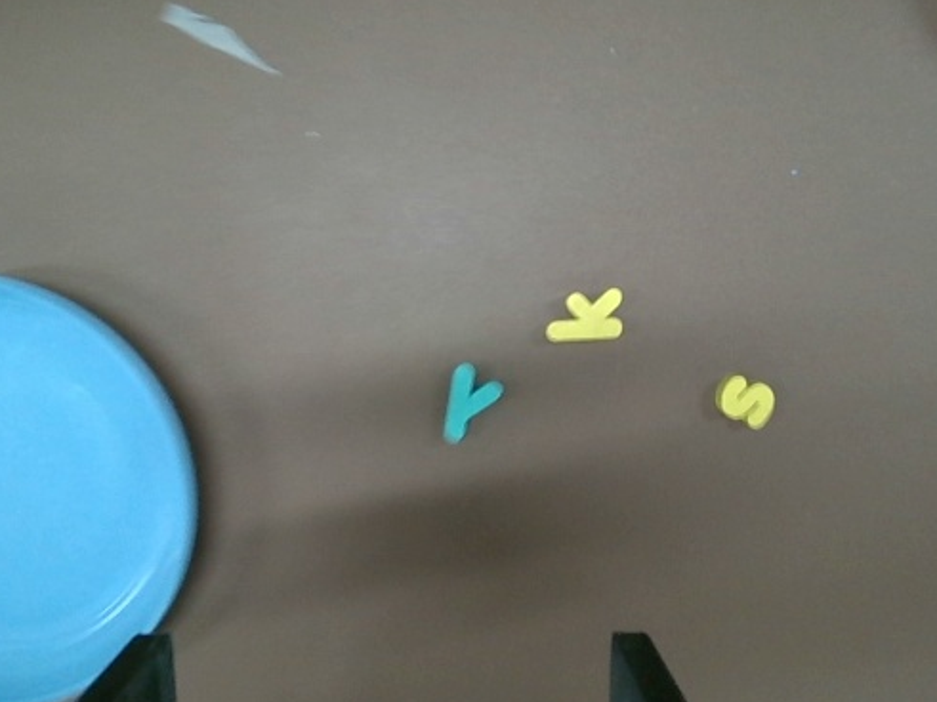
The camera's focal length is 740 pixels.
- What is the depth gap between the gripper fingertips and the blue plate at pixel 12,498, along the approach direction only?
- around 6.8 in
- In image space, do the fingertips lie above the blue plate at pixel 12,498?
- no
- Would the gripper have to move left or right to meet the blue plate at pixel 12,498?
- left
